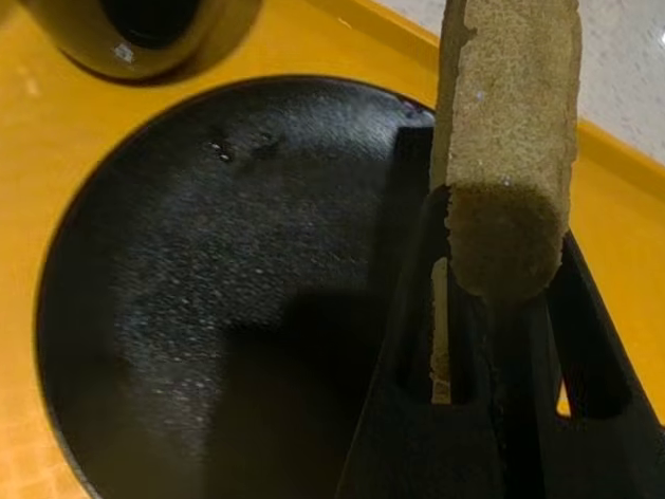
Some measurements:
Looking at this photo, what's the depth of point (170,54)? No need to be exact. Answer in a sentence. Point (170,54) lies at roughly 11 in from the camera.
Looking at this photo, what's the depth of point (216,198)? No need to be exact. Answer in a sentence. Point (216,198) lies at roughly 11 in from the camera.
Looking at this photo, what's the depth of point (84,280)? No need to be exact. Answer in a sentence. Point (84,280) lies at roughly 10 in from the camera.
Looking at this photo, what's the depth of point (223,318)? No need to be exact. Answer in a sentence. Point (223,318) lies at roughly 11 in from the camera.
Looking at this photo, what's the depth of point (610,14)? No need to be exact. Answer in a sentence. Point (610,14) lies at roughly 14 in from the camera.
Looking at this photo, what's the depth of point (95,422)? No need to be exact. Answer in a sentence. Point (95,422) lies at roughly 10 in from the camera.
